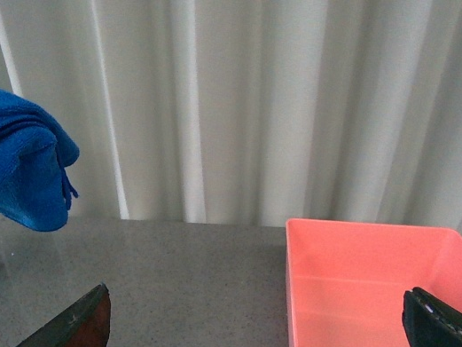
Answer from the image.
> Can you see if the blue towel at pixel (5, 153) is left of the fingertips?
Yes
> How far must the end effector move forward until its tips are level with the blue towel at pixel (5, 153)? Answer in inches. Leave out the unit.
6.6
